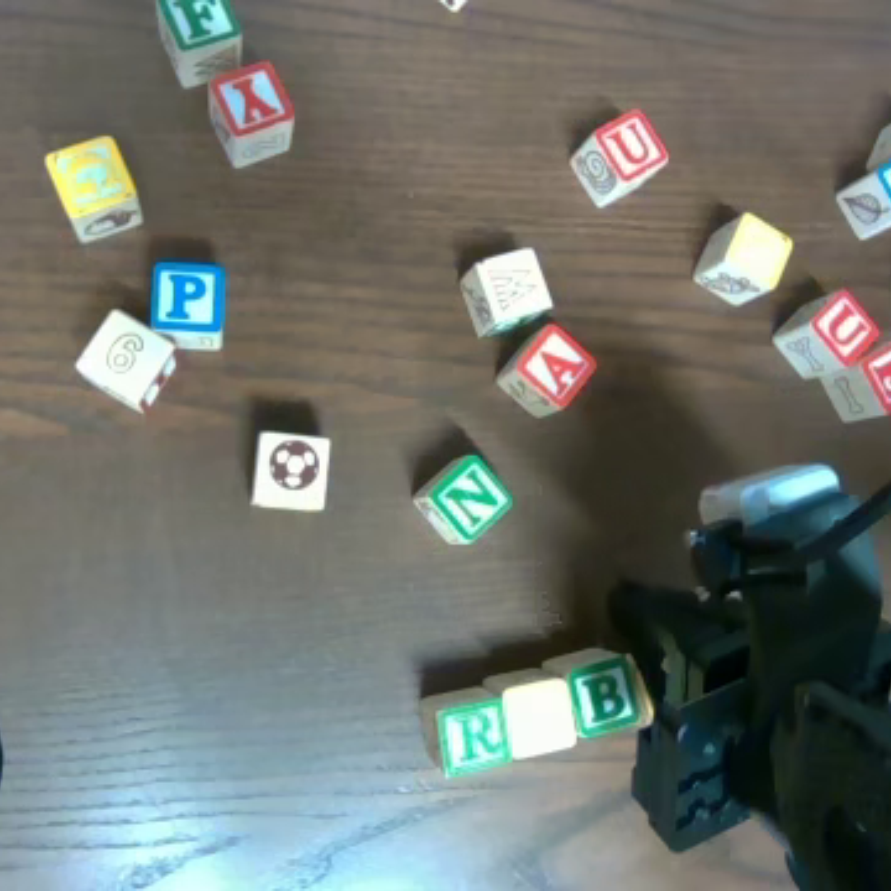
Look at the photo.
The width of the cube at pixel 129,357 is 3.3 centimetres.
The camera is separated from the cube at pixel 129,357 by 33.3 centimetres.
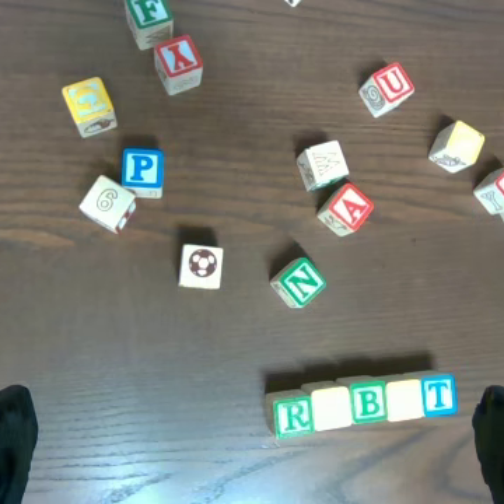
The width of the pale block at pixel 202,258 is 3.0 centimetres.
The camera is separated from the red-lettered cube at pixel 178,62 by 35.7 centimetres.
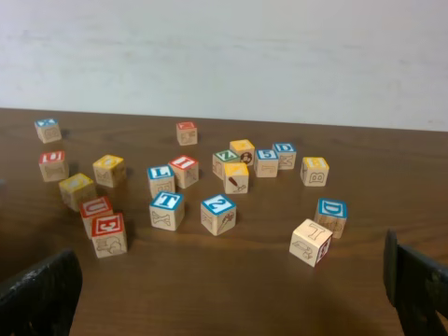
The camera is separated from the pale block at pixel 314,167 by 41.6 centimetres.
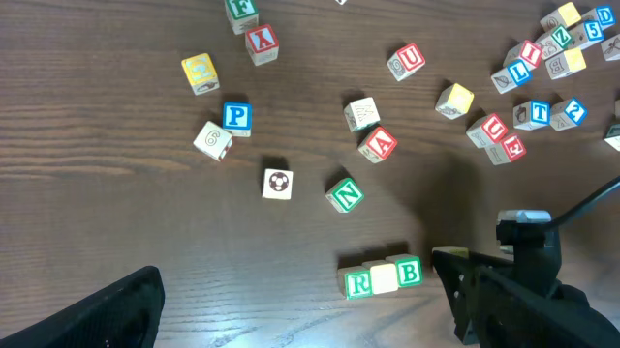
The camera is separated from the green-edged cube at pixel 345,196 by 35.3 centimetres.
